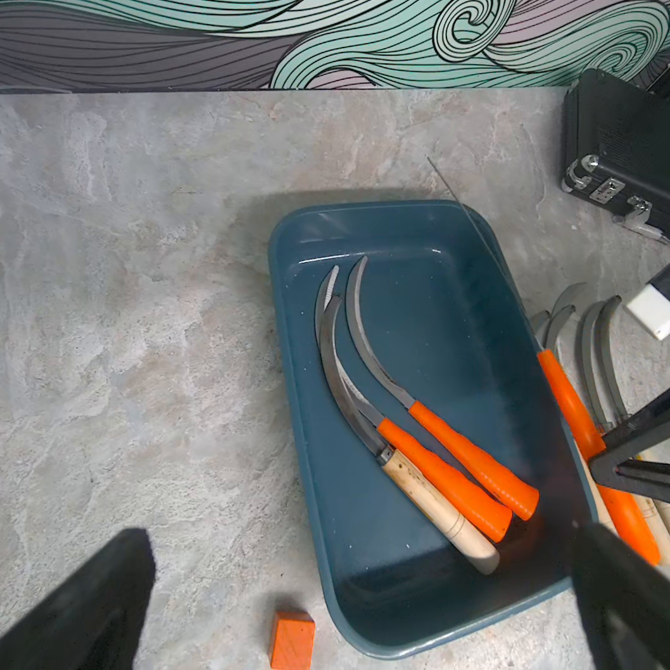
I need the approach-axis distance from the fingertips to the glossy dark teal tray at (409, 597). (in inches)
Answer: 5.8 inches or so.
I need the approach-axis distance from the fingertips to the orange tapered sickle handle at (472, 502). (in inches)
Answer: 8.1 inches or so.
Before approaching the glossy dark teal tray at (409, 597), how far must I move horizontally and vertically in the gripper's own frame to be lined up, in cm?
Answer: The sideways and vertical offset from the gripper's axis to the glossy dark teal tray at (409, 597) is 3.9 centimeters to the right and 28.3 centimeters down.
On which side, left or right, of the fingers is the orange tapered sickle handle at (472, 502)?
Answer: Pretty sure it's right.
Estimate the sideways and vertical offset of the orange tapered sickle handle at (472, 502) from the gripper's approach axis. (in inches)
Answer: Move 4.0 inches to the right and 9.8 inches down.
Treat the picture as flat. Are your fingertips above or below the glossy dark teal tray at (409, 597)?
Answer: In the picture, the fingertips are above the glossy dark teal tray at (409, 597).
